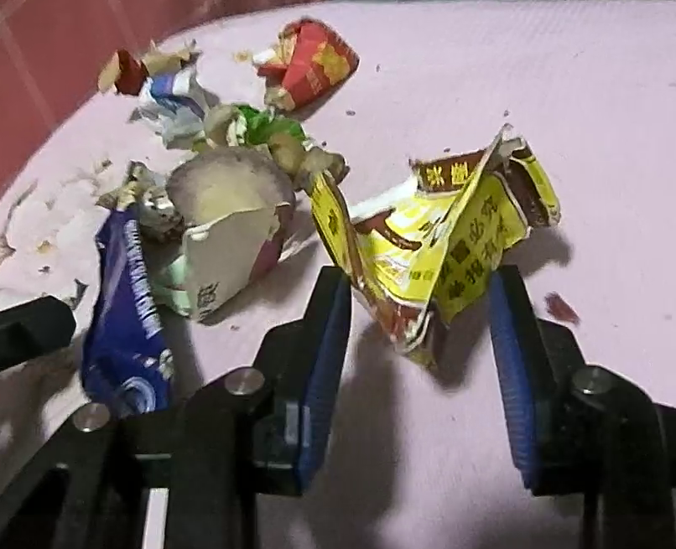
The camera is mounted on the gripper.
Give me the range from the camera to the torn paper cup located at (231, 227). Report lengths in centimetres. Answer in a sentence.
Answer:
The torn paper cup located at (231, 227) appears at a camera distance of 14.1 centimetres.
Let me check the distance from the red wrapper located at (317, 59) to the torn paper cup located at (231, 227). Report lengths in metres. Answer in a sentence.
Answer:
From the red wrapper located at (317, 59) to the torn paper cup located at (231, 227) it is 0.125 metres.
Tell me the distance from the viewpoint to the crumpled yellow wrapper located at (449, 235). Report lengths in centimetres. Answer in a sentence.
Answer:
From where the picture was taken, the crumpled yellow wrapper located at (449, 235) is about 10.8 centimetres away.
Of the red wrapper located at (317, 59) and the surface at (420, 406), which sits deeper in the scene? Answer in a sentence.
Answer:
Seen from the camera, of the red wrapper located at (317, 59) and the surface at (420, 406) the further one is the red wrapper located at (317, 59).
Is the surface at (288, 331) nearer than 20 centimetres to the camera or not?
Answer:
yes
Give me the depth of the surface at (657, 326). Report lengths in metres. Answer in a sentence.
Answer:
Measured from the camera, the surface at (657, 326) is 0.109 metres away.
